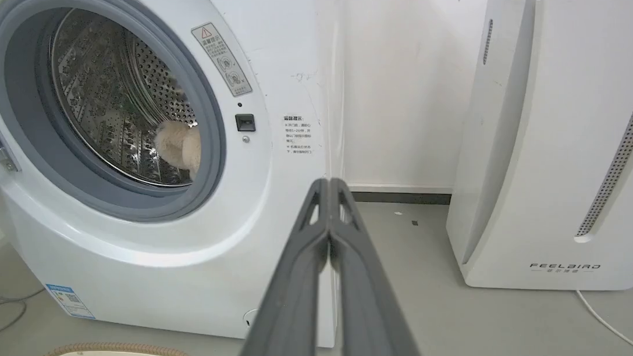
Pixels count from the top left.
farther one between the point at 624,54 and the dark skirting strip seen at 401,198:
the dark skirting strip seen at 401,198
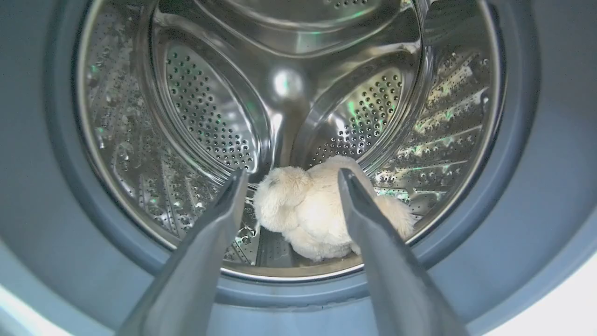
farther one between the point at 357,17 and the plush toy seen at 308,210:
the point at 357,17
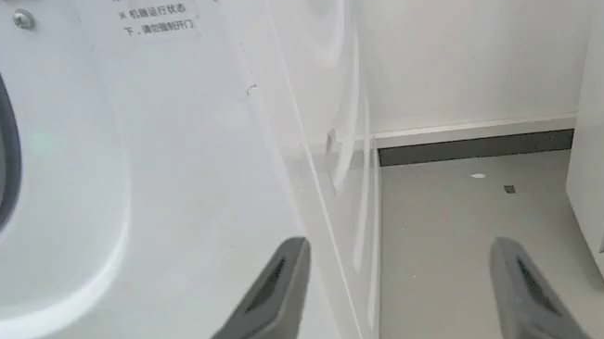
farther one between the point at 186,60 and the point at 72,307:
the point at 72,307
